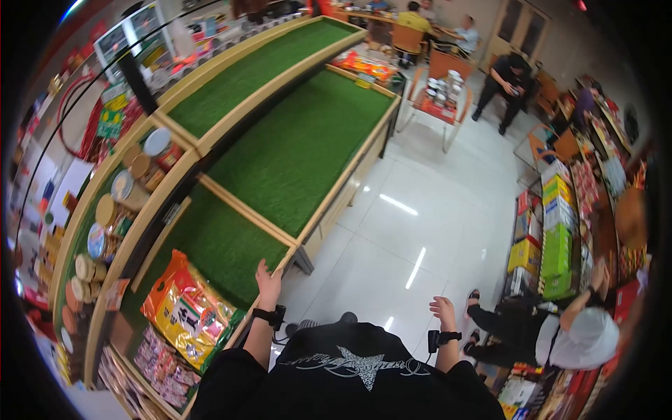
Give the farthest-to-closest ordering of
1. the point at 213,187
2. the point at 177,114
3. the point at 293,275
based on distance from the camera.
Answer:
the point at 293,275 → the point at 213,187 → the point at 177,114

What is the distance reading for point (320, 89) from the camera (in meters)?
1.21

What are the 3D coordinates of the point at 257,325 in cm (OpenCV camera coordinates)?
(-16.8, 26.2, 39.6)

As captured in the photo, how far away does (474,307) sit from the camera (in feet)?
3.91

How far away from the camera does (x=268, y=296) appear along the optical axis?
457 mm

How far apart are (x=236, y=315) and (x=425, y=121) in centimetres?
244.8

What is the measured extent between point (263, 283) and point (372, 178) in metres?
1.56

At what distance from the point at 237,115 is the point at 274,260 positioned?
56.4 cm

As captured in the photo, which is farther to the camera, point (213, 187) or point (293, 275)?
point (293, 275)

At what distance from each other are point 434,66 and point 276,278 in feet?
6.93

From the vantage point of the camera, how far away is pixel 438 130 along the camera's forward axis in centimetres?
209.6

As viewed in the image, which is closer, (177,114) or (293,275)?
(177,114)

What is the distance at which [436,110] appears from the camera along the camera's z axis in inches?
60.06

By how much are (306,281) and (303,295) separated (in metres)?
0.10

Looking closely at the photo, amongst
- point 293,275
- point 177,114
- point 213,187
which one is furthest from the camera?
point 293,275

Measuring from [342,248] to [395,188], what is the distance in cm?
86.2

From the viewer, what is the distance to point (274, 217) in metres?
0.91

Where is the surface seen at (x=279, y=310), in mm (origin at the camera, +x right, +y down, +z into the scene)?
(-136, 262, 477)

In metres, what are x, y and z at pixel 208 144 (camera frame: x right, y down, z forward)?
(-0.383, -0.185, 0.553)

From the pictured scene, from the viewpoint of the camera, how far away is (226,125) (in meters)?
0.58

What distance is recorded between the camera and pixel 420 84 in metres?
1.60

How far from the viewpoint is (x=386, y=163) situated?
1882 millimetres
